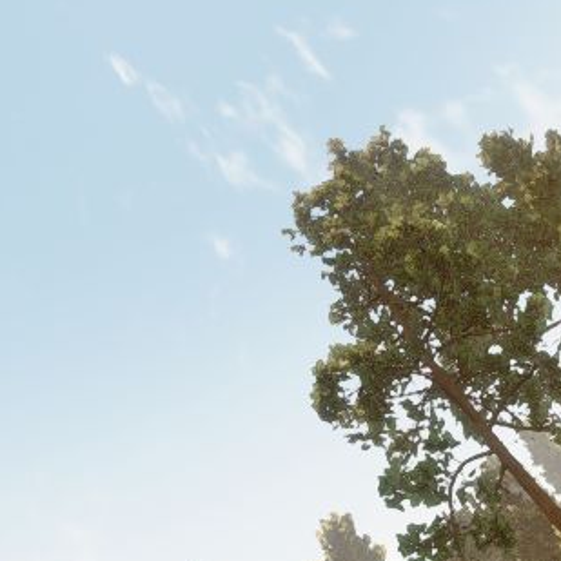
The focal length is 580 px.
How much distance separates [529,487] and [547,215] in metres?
31.3

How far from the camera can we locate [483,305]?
39.3m

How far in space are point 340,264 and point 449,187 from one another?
73.3 ft

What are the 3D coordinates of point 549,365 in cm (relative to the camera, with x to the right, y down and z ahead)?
(1852, 559, 3970)

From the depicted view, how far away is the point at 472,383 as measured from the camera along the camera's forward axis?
4209cm

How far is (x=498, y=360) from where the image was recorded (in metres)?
38.3

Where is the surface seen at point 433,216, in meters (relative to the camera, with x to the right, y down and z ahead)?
(15.00, -6.48, 55.38)

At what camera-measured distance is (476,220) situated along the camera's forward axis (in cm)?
5369

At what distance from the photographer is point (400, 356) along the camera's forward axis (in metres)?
37.3

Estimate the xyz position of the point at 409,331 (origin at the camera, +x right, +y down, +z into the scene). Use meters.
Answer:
(9.62, 3.44, 42.94)

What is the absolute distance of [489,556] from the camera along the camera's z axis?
76.2 meters

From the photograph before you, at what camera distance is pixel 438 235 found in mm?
42310

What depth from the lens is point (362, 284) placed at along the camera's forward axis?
5104cm

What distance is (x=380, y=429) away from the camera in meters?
39.0
